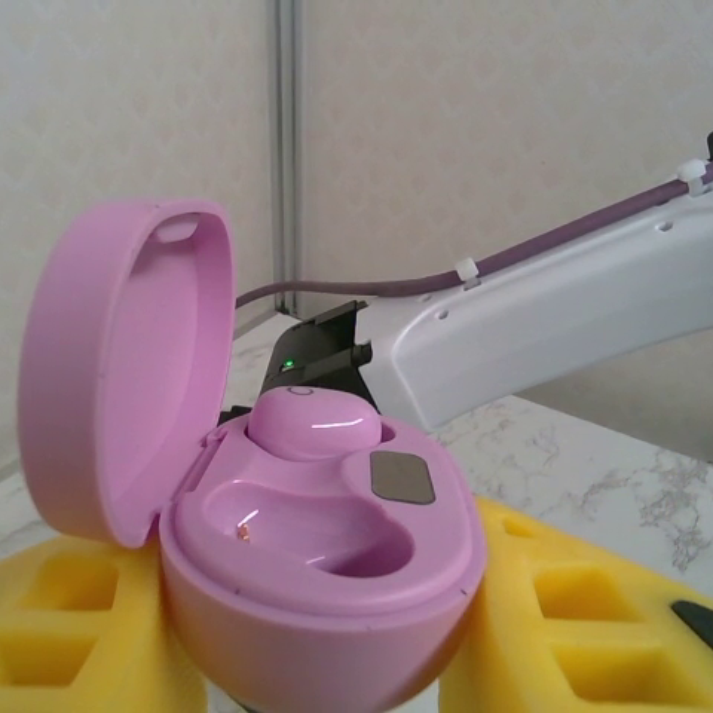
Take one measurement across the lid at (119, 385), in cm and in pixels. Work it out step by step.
True span ~ 3.5 cm
Endpoints: (95, 537), (150, 204)
Span in the image = sqrt((150 - 95)**2 + (537 - 204)**2) = 338 px
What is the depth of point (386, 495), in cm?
7.5
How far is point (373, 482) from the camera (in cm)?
7.7
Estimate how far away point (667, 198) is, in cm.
23.6
